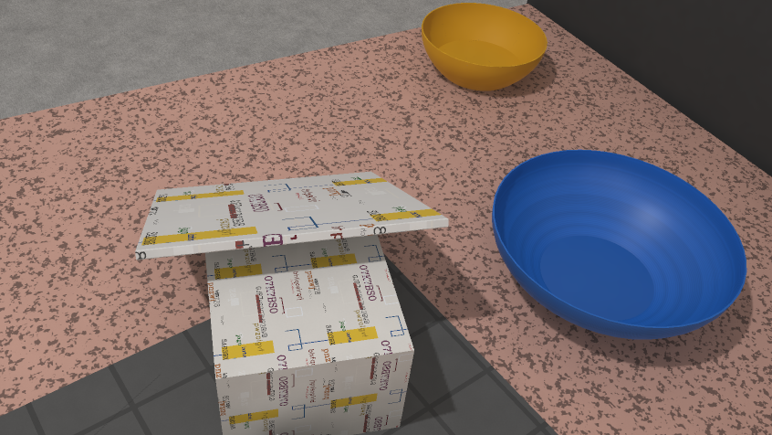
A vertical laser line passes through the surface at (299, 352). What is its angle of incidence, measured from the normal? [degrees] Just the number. 0
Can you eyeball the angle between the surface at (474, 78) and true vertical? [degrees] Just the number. 26
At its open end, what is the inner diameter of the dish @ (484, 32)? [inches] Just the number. 4.7
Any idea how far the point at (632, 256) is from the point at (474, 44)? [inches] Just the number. 11.8
